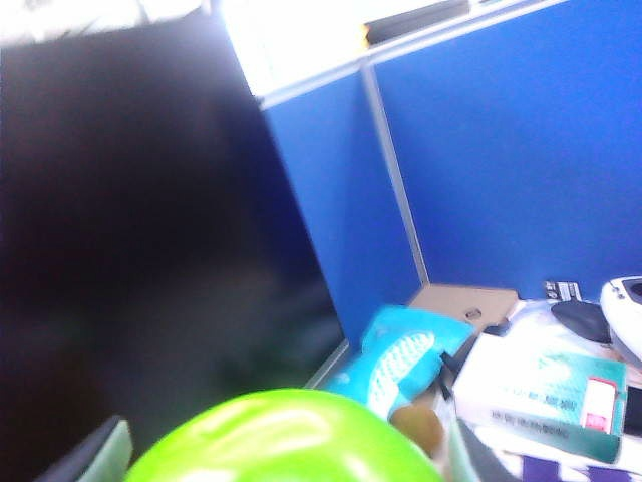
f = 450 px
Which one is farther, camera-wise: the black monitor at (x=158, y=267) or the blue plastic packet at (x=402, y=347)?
The blue plastic packet.
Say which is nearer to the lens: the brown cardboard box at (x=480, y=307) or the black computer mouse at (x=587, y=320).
The black computer mouse.
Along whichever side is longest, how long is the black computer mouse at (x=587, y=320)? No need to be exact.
Approx. 79mm.
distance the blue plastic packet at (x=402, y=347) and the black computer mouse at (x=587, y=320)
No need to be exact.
Approx. 236mm.
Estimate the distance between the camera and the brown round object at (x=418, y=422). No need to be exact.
Approx. 495mm.
